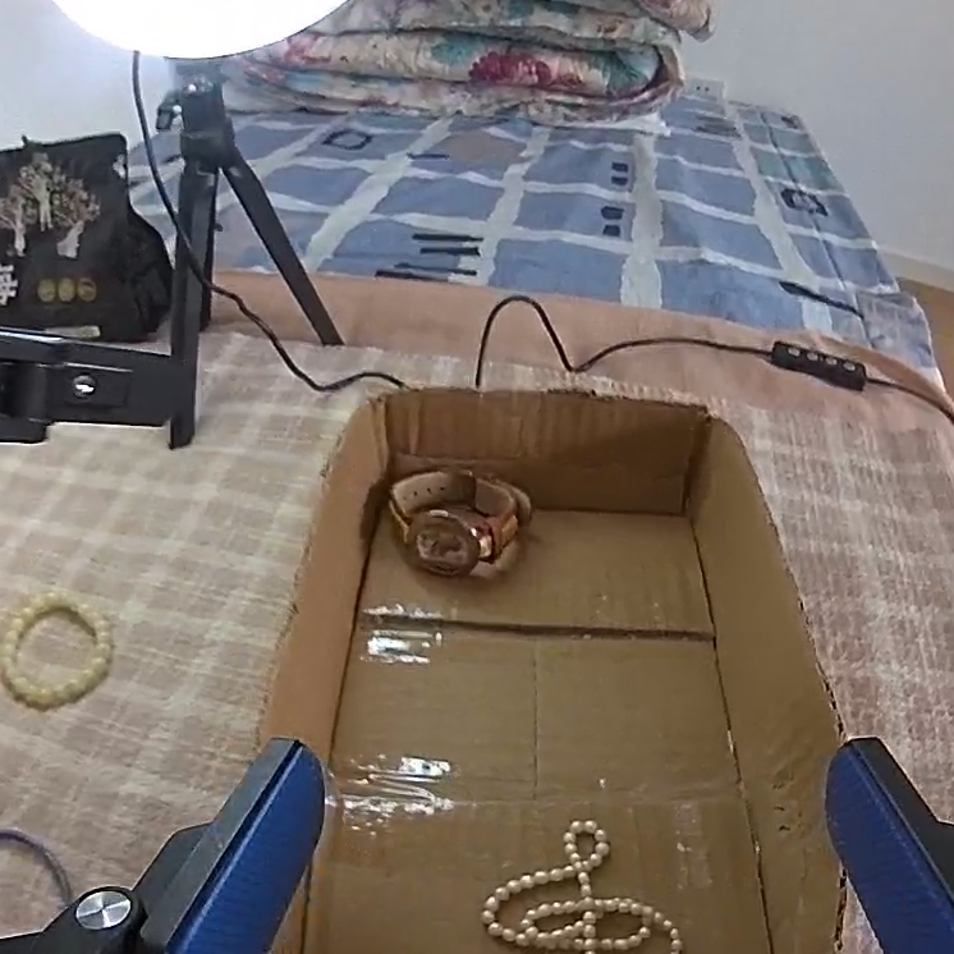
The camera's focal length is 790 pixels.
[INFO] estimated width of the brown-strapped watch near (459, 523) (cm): 5.8
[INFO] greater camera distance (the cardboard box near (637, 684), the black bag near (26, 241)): black bag
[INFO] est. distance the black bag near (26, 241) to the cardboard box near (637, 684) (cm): 49.8
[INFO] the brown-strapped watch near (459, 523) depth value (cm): 32.8
